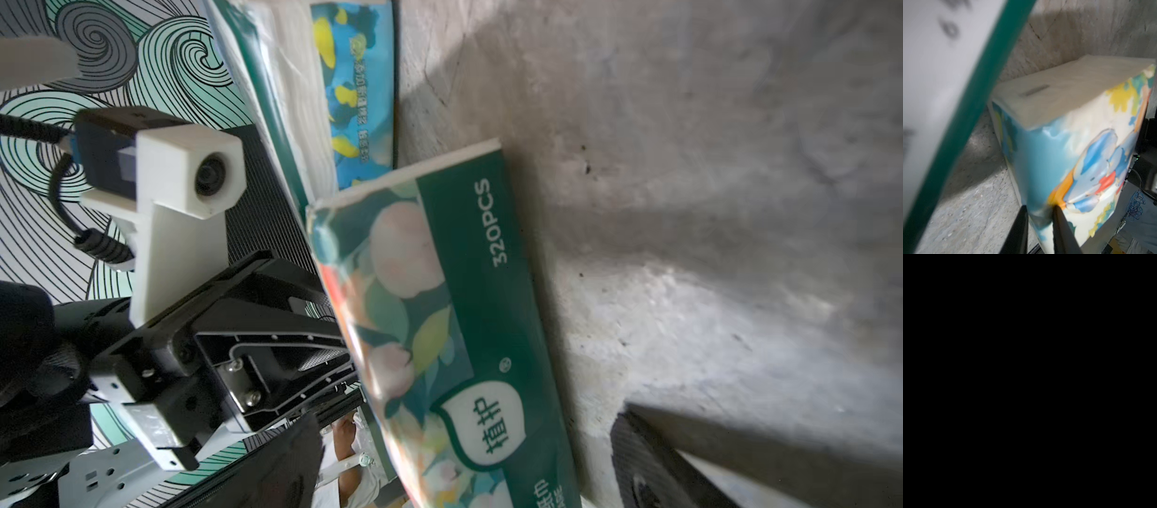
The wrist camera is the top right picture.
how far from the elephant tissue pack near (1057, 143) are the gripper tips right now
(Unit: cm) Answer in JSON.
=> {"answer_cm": 5.7}
